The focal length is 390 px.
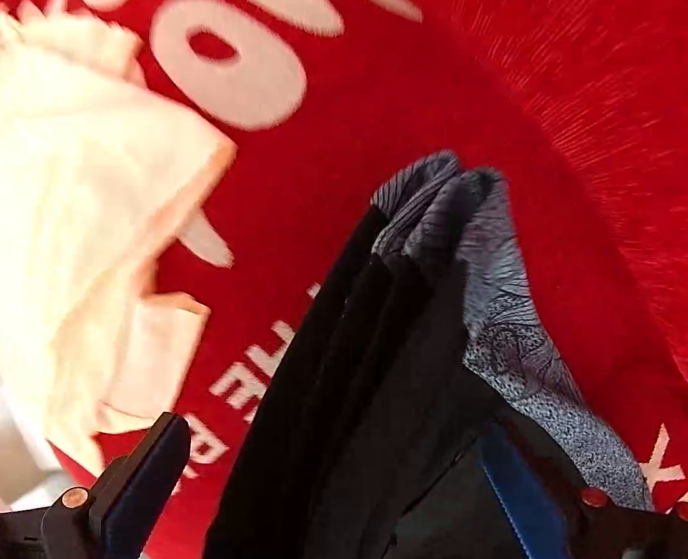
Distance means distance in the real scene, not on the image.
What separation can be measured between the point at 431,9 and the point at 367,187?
10.1 centimetres

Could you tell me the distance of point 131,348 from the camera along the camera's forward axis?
18.5cm

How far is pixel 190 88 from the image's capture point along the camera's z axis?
0.177m

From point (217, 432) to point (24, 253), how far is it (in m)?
0.177

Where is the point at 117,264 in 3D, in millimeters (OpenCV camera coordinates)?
(-119, -10, 177)

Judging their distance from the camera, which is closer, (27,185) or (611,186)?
(611,186)

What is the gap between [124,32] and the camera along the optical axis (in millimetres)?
178

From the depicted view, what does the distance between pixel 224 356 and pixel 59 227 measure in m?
0.128

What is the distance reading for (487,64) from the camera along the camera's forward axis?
0.155m

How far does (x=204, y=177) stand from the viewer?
6.86 inches

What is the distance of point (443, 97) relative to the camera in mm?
169

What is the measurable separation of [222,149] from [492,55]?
13.7cm

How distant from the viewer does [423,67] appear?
0.550 ft

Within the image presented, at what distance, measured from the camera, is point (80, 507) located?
0.058 metres

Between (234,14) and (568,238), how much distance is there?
219 mm

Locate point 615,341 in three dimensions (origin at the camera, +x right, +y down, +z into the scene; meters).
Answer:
(0.151, 0.031, 0.173)

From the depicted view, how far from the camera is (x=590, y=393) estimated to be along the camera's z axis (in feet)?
0.596

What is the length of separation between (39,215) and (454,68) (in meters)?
0.252

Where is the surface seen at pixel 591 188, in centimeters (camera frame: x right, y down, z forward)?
(11.9, -4.6, 15.5)

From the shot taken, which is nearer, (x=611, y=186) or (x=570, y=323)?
(x=611, y=186)
